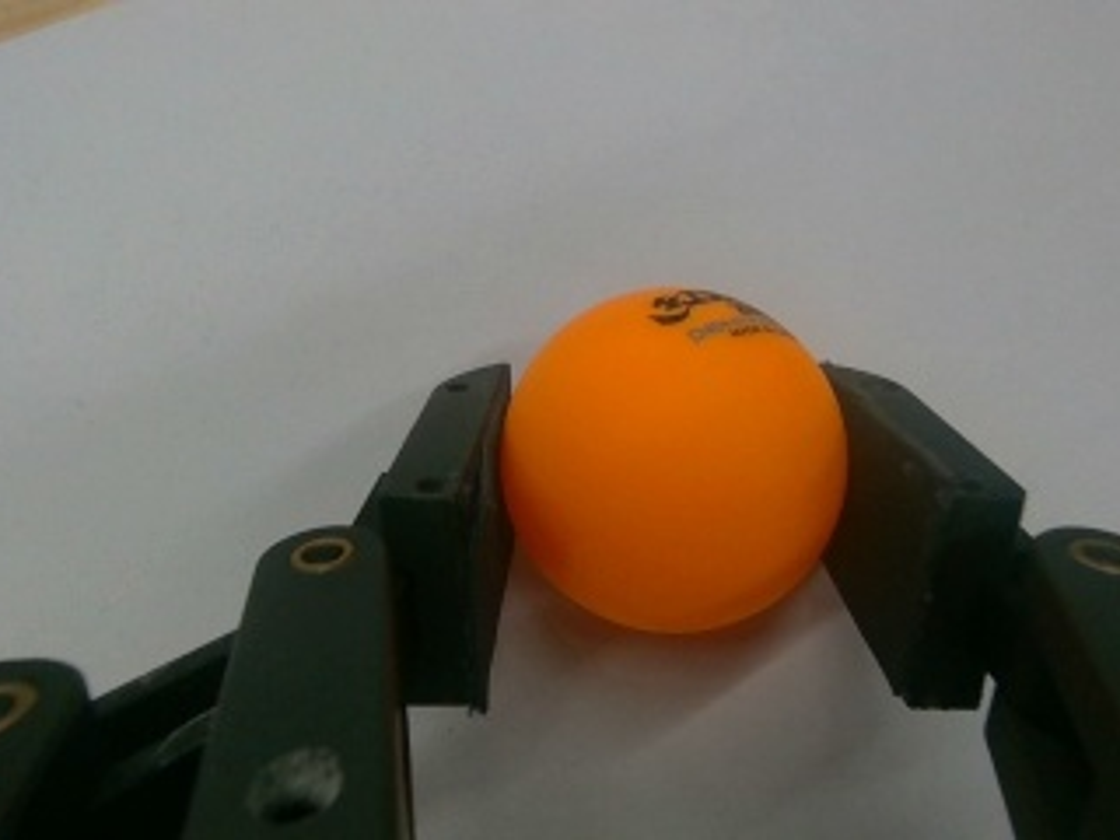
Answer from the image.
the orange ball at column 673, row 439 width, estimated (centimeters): 3.4
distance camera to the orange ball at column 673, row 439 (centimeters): 6.6
